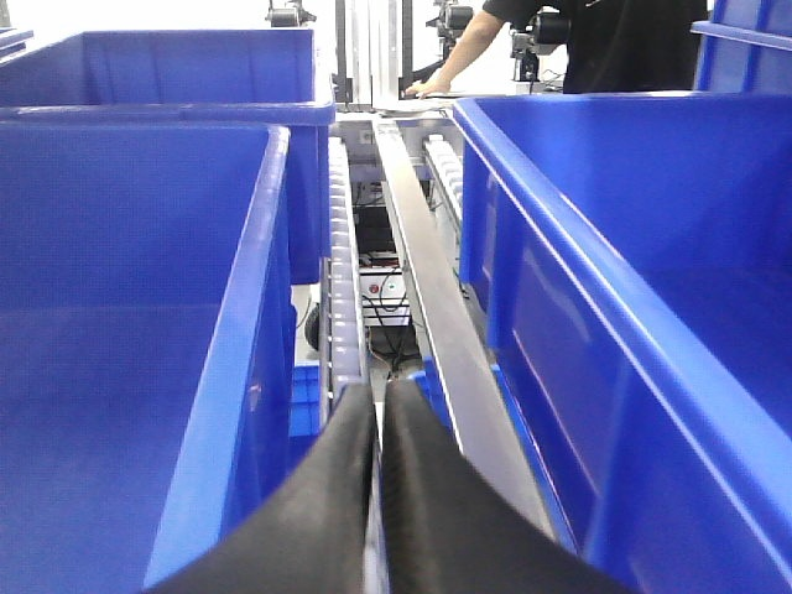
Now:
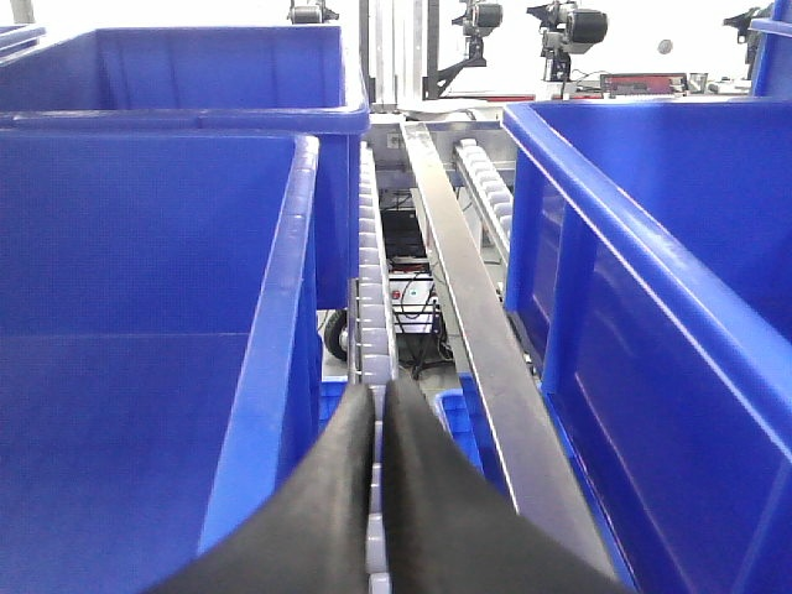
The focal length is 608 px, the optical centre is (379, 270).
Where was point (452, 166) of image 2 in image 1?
[420, 160]
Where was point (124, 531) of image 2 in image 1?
[124, 462]
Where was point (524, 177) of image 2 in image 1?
[470, 165]
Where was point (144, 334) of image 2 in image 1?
[135, 306]
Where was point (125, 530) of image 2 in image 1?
[125, 461]
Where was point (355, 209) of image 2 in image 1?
[325, 195]
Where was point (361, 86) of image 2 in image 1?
[332, 83]
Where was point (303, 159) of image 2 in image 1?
[276, 145]
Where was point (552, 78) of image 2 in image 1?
[521, 78]
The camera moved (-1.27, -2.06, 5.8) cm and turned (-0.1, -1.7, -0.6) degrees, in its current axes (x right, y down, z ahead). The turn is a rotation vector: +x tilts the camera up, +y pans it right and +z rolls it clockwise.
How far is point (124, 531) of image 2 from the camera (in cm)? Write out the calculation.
Match in image 1: (124, 462)
Lens distortion: small
Corrected for the turn = (124, 462) rotated by (0.1, 1.7, 0.6) degrees = (143, 456)
Shift in y = 456 - 531 = -75 px
Pixels from centre = 456 - 270 = 186 px
Depth = (focal length * move down - pixels from centre * move ahead) / shift = (608 * (-2.06) - 186 * 5.8) / (-75) = (-1252.48 - 1078.8) / (-75) = -2331.28 / (-75) = 31.1 cm
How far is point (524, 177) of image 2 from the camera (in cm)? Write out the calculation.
Match in image 1: (470, 165)
Lens distortion: small
Corrected for the turn = (470, 165) rotated by (0.1, 1.7, 0.6) degrees = (490, 164)
Shift in x = 490 - 524 = -34 px
Pixels from centre = 490 - 379 = 111 px
Depth = (focal length * move right - pixels from centre * move ahead) / shift = (608 * (-1.27) - 111 * 5.8) / (-34) = (-772.16 - 643.8) / (-34) = -1415.96 / (-34) = 41.6 cm
